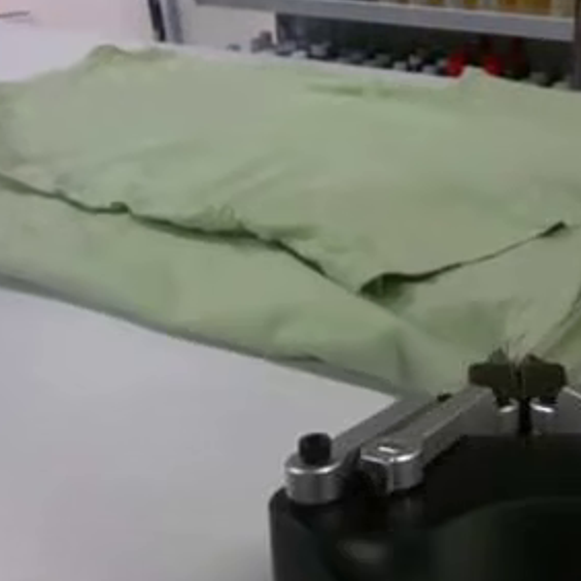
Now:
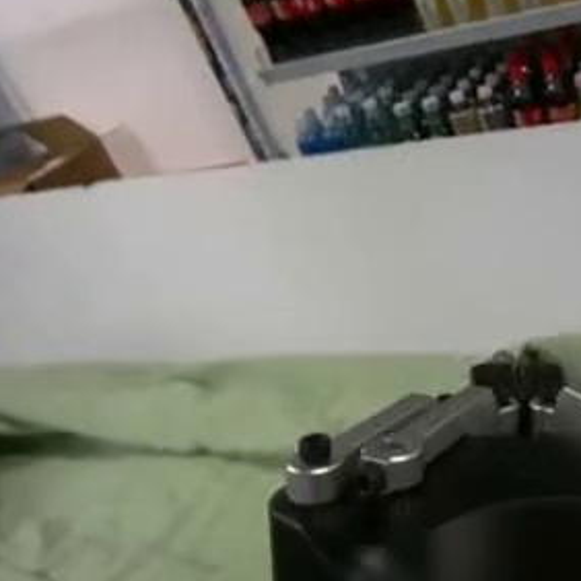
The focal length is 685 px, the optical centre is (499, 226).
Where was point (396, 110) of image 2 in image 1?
hidden
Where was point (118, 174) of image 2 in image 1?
hidden
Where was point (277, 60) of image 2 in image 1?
out of view
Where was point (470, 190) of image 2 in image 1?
[371, 114]
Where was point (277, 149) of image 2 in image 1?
hidden
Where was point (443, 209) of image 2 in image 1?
[337, 123]
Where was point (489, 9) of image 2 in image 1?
out of view
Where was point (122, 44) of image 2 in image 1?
out of view
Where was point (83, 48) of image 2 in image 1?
out of view
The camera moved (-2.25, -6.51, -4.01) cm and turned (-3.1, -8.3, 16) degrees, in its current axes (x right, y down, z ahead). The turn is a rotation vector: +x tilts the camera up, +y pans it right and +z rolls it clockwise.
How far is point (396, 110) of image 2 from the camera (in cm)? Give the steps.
Same point in image 1: hidden, so can't triangulate
Estimated depth ~ 154.6 cm
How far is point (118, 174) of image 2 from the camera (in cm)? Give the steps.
Same point in image 1: hidden, so can't triangulate
Estimated depth ~ 292.0 cm
